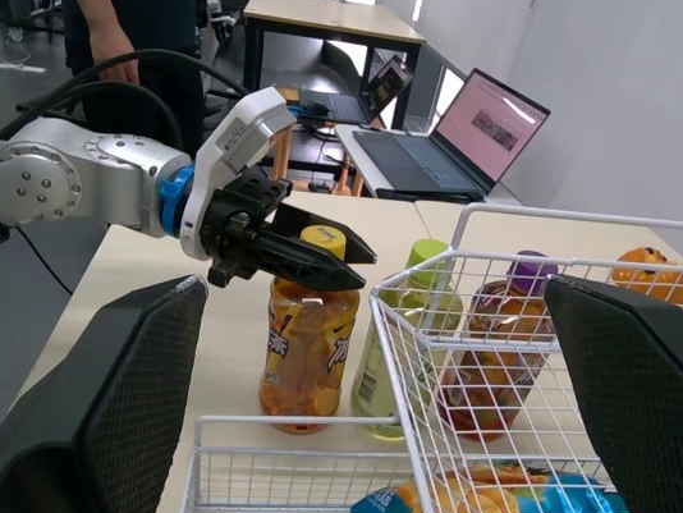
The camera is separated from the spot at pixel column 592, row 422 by 87 mm.
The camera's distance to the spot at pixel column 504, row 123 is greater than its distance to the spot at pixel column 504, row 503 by 875 mm.
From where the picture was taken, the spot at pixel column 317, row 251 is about 309 mm away.
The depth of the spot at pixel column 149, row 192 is 312 mm.
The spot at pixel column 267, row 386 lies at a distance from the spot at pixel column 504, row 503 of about 183 mm.
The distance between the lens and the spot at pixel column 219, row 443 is 360 mm.
